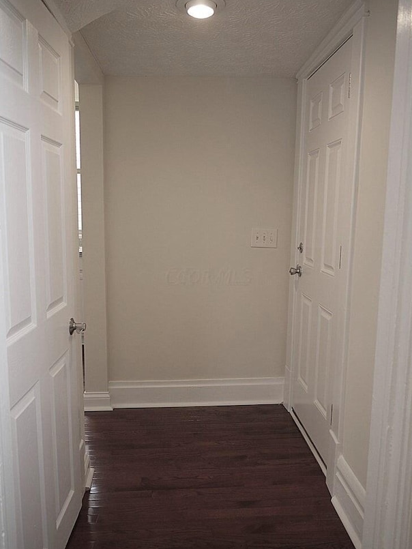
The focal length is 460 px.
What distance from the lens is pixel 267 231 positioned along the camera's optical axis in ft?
10.1

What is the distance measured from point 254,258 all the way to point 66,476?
180 cm

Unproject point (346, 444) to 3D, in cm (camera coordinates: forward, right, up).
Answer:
(207, 64, -77)

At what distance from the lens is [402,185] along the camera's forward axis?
3.60 ft

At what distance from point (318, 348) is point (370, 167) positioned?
3.52 feet

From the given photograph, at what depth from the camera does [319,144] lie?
2536 mm

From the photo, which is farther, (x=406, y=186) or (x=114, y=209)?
(x=114, y=209)

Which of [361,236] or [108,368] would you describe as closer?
[361,236]

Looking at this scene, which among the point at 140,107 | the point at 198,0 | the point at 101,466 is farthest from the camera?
the point at 140,107

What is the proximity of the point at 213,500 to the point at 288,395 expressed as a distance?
44.4 inches

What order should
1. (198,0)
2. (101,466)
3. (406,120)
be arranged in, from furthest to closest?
(101,466) → (198,0) → (406,120)

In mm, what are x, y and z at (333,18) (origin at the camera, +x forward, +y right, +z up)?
(2058, 571, 1144)

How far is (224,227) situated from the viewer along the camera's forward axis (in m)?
3.07

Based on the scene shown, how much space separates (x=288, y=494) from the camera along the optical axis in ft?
7.28

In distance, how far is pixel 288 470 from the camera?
7.94ft

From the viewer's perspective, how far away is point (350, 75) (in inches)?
81.1

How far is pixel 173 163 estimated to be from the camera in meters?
2.99

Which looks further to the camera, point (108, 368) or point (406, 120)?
point (108, 368)

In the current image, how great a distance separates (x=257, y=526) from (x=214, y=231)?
1.76 meters

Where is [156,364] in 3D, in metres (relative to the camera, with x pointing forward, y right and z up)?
(3.16, -0.34, -0.62)

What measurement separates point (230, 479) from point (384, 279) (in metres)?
1.58

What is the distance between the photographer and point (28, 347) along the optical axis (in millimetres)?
1398

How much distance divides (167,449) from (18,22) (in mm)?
2179
